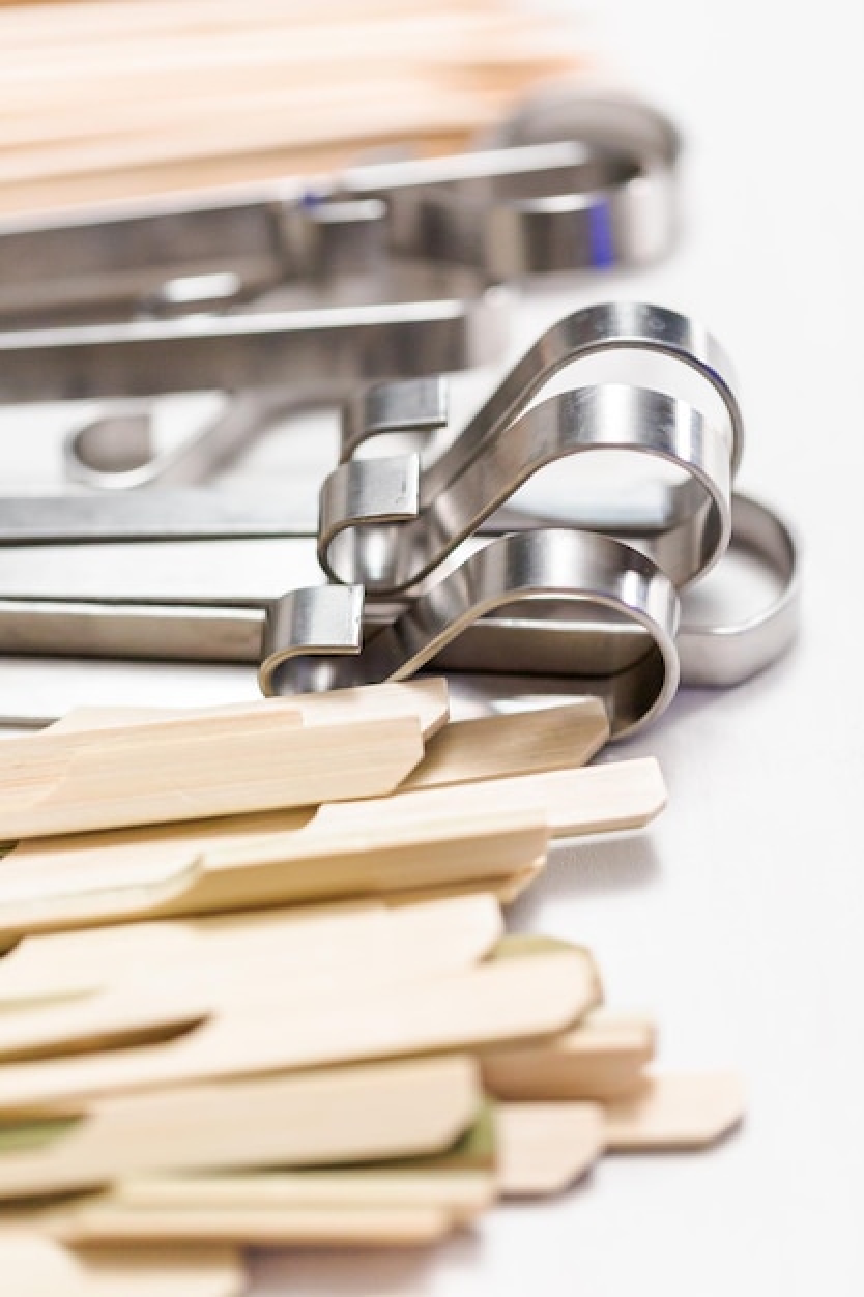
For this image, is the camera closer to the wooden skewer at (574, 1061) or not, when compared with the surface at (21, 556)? yes
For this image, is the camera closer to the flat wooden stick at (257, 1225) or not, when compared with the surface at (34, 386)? yes
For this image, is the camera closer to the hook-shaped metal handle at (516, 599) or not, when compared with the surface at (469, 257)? yes
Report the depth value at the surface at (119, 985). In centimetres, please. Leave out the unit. 30.9
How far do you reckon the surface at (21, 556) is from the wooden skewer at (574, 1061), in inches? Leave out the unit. 4.6
